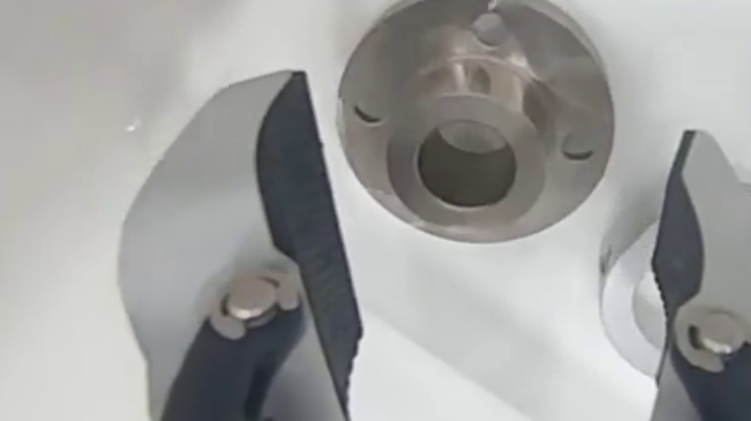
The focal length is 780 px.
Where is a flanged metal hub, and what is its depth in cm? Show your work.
Position in the image: (472, 120)
Edge pixels: (338, 113), (613, 113)
Span in pixels = 613 − 338 = 275 px
Real span ≈ 5.5 cm
Distance = focal length × real span / span in pixels = 780 × 5.5 / 275 = 15.6 cm
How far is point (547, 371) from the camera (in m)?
0.19
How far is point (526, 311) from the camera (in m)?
0.18
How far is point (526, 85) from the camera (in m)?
0.15
